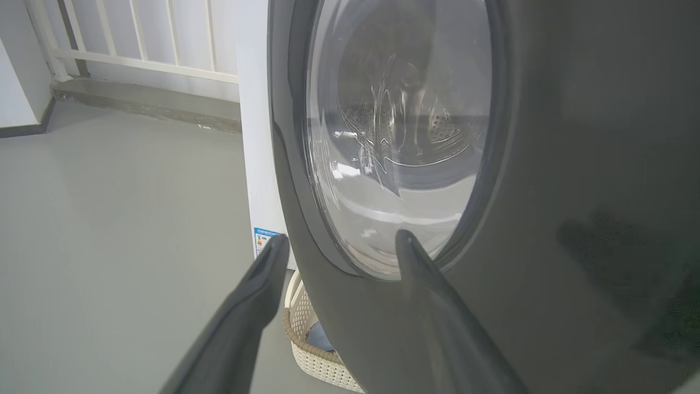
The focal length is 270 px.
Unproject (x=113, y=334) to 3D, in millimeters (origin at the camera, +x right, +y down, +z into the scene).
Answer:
(-422, 254, 467)

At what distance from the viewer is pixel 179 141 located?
1.049m

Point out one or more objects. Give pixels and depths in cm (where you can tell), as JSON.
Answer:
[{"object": "door", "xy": [547, 163]}, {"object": "white railing", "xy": [150, 64], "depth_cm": 106.0}]

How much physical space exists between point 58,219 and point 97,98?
705 millimetres

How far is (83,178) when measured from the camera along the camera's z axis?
78.2 cm

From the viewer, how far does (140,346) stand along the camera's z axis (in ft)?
1.510

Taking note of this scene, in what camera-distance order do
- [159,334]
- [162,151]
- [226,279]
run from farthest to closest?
[162,151], [226,279], [159,334]

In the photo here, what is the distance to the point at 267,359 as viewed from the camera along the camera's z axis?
0.479m

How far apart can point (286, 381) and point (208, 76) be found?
1085 mm

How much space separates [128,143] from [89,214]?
1.386 ft

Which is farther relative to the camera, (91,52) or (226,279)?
(91,52)

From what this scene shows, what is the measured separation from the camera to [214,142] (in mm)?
1067

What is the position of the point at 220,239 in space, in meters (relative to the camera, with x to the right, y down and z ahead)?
(-0.327, 0.120, 0.685)

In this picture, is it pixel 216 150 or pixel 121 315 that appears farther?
pixel 216 150

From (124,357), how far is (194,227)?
32.4cm

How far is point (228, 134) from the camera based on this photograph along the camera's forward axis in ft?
3.780

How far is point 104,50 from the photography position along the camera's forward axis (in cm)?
104.5

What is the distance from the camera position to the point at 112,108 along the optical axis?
1136 mm
